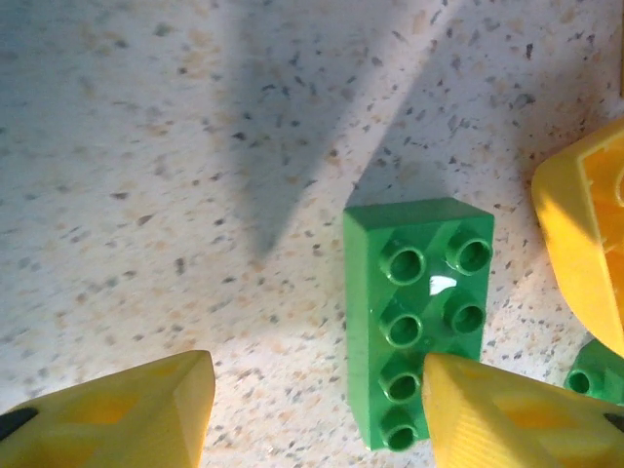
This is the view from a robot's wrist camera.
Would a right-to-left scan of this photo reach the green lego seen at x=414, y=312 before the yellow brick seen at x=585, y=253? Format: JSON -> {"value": "no"}
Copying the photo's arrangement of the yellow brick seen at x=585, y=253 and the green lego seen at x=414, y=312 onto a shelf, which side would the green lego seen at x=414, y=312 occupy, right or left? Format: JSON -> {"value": "left"}
